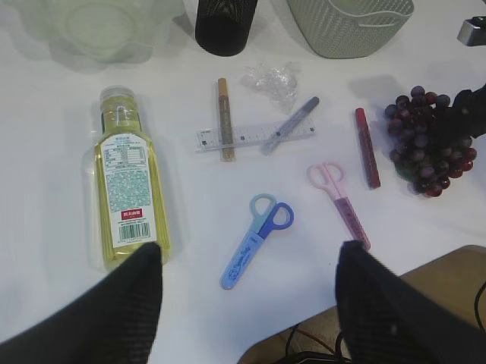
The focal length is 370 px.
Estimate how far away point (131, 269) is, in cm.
9.8
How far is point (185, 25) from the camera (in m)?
0.568
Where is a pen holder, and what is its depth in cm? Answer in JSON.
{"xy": [223, 22], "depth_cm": 50.5}
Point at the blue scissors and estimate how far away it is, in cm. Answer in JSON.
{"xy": [263, 225], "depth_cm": 42.5}
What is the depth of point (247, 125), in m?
0.496
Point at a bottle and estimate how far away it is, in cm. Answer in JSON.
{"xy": [132, 212], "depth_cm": 34.1}
